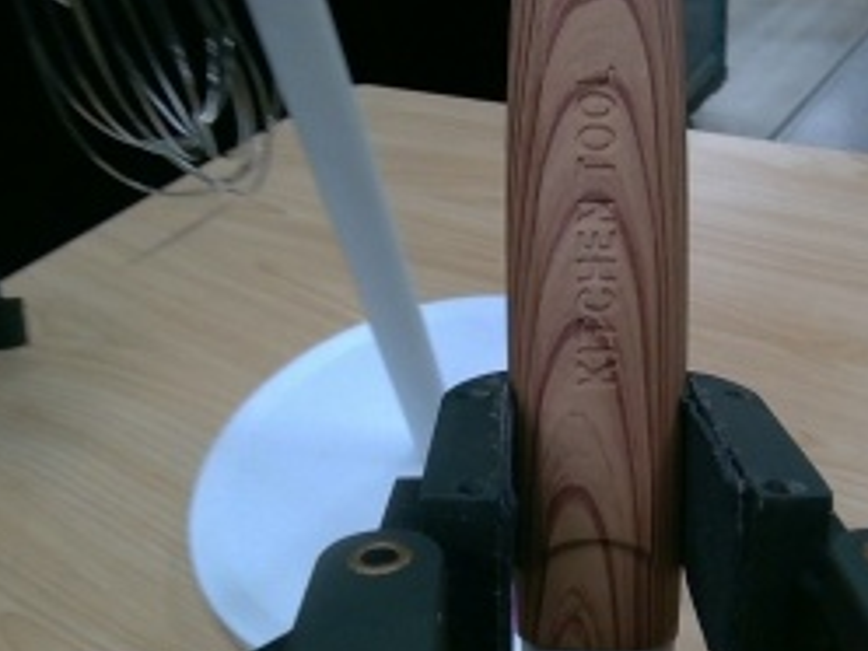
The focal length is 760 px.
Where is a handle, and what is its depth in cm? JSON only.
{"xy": [596, 313], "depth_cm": 9.2}
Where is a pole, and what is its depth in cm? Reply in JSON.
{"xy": [344, 190], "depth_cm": 22.3}
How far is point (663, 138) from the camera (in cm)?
9.4
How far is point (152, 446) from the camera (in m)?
0.35
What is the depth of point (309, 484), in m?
0.31
